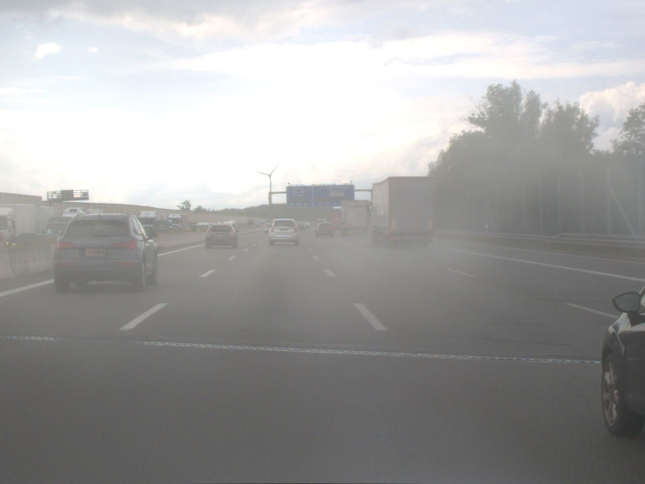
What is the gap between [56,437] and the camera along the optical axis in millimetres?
9745

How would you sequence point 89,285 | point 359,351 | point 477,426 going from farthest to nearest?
point 89,285, point 359,351, point 477,426

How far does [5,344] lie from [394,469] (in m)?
9.65

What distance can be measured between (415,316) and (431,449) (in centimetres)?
1269

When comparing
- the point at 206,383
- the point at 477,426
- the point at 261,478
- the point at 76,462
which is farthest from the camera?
the point at 206,383

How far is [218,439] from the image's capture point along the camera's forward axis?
9801 millimetres

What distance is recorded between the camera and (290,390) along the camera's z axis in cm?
1246

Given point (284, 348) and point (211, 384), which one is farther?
point (284, 348)

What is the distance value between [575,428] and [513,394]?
1.92 meters

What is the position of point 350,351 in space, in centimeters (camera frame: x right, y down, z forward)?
(33, 128, 1628)

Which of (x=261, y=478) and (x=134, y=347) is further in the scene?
(x=134, y=347)

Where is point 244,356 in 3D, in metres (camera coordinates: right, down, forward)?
(-0.88, 1.28, 15.52)

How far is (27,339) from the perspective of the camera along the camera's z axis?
1795cm

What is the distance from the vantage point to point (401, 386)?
12602 mm

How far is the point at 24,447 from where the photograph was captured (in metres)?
9.35

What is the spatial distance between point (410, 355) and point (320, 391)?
11.8ft

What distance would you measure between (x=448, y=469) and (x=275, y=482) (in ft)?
3.80

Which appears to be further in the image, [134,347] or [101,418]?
[134,347]

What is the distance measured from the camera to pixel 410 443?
31.7 feet

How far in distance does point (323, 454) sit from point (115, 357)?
259 inches

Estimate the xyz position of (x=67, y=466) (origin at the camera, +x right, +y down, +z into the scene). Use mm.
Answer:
(-1580, 1382, 8553)

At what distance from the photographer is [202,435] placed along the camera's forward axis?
9848 mm

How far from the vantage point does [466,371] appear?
1395cm
